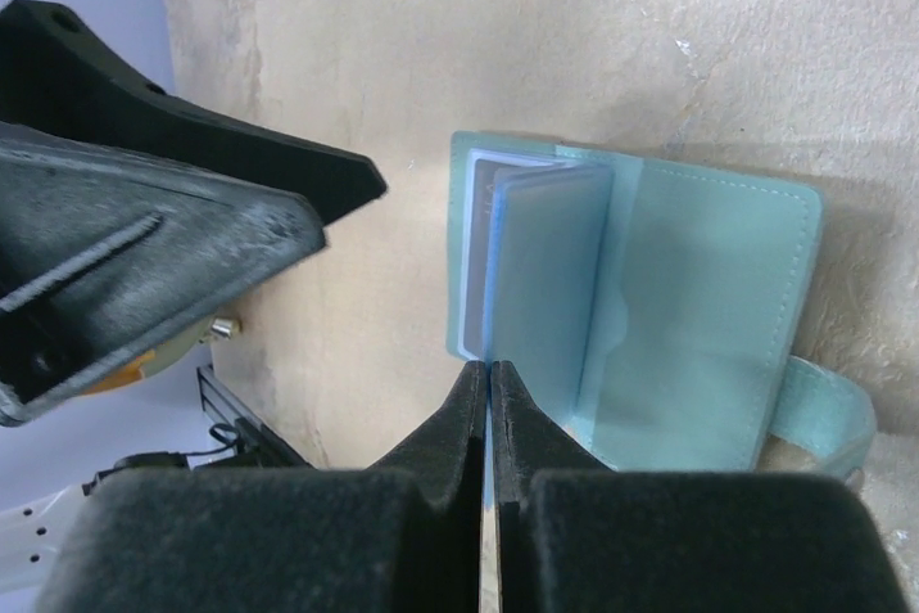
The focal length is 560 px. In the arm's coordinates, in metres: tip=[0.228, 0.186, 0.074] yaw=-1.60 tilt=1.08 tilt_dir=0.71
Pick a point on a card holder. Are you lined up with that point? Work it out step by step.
Card holder: pixel (630, 260)
Where the gripper would land if lowered vertically: (616, 341)
Error right in the picture ≈ 0.004 m
Error up in the picture ≈ 0.027 m
Picture right, in the arm's axes = (cos(yaw), sin(yaw)) = (cos(-1.60), sin(-1.60)) = (-0.029, -1.000)
Picture up, in the arm's axes = (-sin(yaw), cos(yaw)) = (1.000, -0.029)
Move = error right × picture right + error up × picture up = 0.004 × (-0.029, -1.000) + 0.027 × (1.000, -0.029) = (0.027, -0.005) m
New position = tip + move = (0.228, 0.186) + (0.027, -0.005) = (0.255, 0.181) m
Length of the move = √(0.027² + (-0.005)²) = 0.027 m
Lined up (within 0.02 m)? 0.027 ≥ 0.02, so no
